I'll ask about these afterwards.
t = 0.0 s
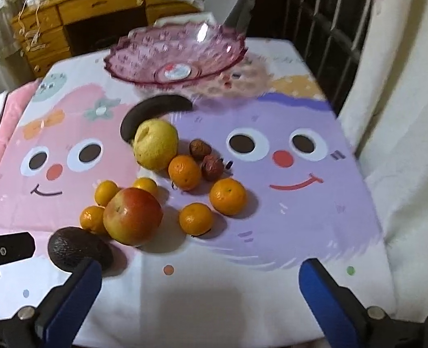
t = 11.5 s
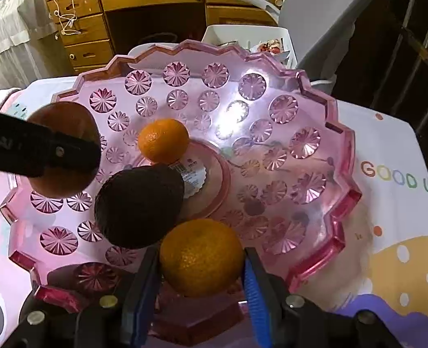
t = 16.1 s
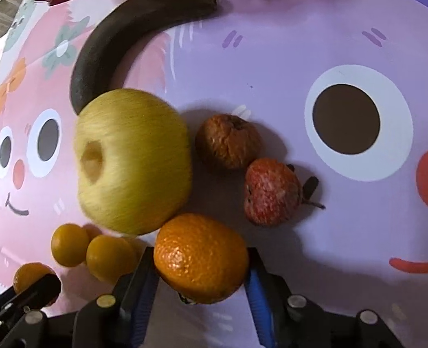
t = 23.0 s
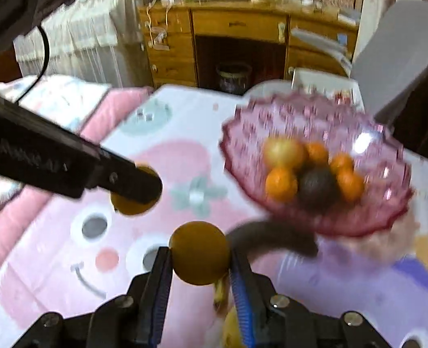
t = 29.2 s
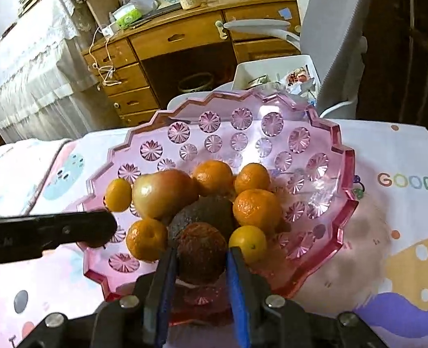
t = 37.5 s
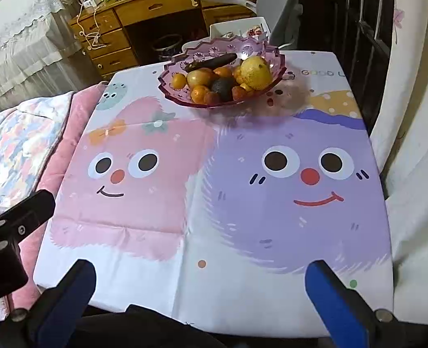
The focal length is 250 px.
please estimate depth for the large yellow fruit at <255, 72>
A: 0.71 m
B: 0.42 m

B

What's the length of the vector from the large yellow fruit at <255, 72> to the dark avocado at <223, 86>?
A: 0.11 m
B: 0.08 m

B

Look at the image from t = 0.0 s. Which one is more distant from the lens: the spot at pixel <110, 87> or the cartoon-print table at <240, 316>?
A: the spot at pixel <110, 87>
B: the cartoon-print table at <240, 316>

A

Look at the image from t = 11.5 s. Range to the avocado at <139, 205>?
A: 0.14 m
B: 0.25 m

A

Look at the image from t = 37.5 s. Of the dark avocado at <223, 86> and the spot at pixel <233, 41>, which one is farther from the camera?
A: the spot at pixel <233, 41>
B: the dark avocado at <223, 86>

A

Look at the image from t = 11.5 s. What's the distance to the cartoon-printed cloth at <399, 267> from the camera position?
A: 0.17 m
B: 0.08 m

A

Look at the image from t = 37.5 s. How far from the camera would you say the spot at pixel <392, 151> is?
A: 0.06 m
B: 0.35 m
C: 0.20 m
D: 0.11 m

B

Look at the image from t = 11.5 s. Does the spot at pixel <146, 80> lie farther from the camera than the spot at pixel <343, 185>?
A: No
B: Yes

B

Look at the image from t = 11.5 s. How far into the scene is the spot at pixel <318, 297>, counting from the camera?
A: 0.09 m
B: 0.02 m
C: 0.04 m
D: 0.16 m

D

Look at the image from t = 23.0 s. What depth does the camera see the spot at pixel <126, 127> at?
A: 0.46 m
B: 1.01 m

A

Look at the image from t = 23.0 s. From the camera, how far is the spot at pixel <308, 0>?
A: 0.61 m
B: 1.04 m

B

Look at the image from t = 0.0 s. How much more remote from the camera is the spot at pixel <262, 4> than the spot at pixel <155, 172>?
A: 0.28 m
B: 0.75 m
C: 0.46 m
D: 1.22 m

C

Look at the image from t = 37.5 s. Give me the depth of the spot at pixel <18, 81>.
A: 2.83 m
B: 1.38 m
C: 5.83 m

B

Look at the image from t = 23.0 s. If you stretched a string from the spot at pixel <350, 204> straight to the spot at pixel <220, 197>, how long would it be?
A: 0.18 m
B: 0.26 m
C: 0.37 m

A

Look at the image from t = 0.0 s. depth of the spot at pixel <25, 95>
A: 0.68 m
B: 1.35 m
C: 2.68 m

A

